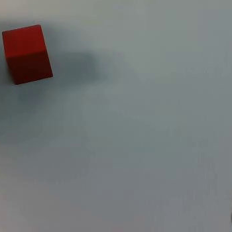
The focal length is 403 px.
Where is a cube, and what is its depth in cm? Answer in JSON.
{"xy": [27, 53], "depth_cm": 47.9}
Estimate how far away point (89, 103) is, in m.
0.483
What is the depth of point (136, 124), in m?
0.458
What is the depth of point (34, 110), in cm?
48.0
